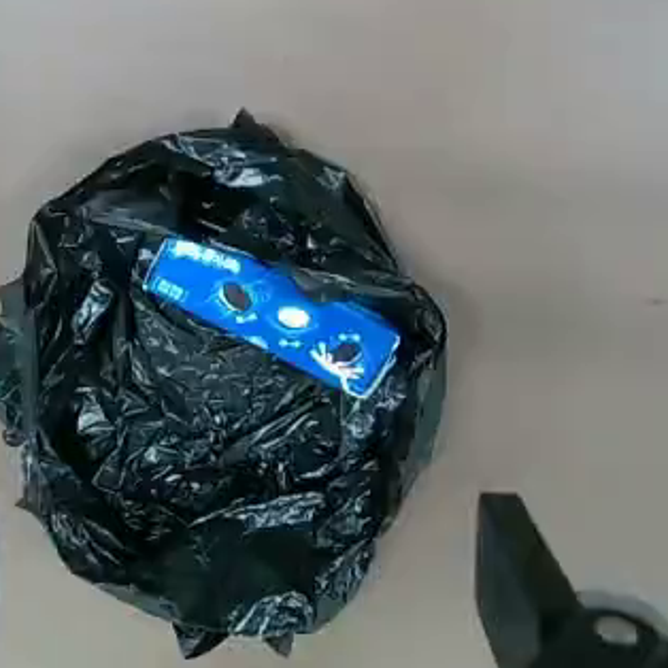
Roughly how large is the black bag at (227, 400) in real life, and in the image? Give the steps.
Physical span ≈ 36.0 cm
Edge pixels: (76, 185), (358, 585)
Span in pixels = √((358 - 76)² + (585 - 185)²) = 489 px
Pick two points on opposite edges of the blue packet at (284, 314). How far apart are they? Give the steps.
Physical span ≈ 17.6 cm
Edge pixels: (161, 253), (389, 367)
Span in pixels = √((389 - 161)² + (367 - 253)²) = 255 px
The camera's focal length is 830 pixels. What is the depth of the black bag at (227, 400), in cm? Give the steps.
Depth = focal length · physical span / span in pixels = 830 · 36.0 / 489 = 61.1 cm
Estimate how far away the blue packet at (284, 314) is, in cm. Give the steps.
Depth = focal length · physical span / span in pixels = 830 · 17.6 / 255 = 57.3 cm
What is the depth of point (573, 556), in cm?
67.1
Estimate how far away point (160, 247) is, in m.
0.563
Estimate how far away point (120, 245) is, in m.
0.603
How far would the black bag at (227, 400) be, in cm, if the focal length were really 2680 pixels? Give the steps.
Depth = focal length · physical span / span in pixels = 2680 · 36.0 / 489 = 197.3 cm
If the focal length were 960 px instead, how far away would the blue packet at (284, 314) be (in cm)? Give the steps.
Depth = focal length · physical span / span in pixels = 960 · 17.6 / 255 = 66.3 cm
